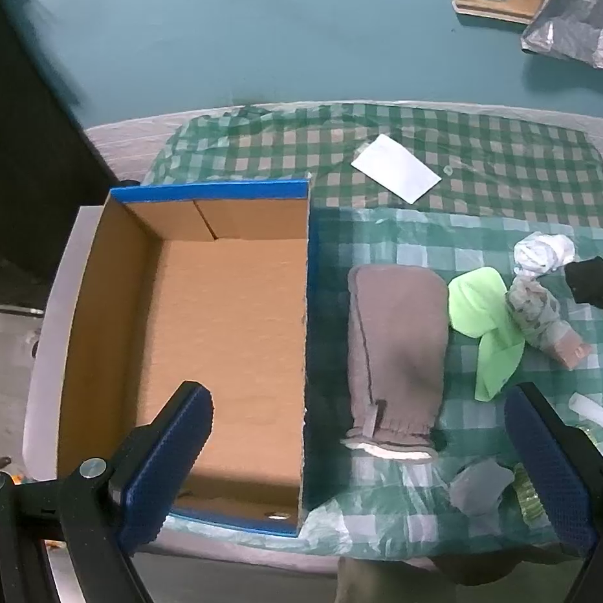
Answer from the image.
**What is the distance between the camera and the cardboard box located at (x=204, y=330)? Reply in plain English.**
Seen from the camera, the cardboard box located at (x=204, y=330) lies at a depth of 41 cm.

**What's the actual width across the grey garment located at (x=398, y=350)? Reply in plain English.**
From the image, the width of the grey garment located at (x=398, y=350) is estimated at 9 cm.

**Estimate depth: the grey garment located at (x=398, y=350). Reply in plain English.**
The grey garment located at (x=398, y=350) is at a depth of 37 cm.

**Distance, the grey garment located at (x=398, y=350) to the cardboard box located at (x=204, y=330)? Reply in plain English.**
The grey garment located at (x=398, y=350) and the cardboard box located at (x=204, y=330) sit about 21 cm from each other.

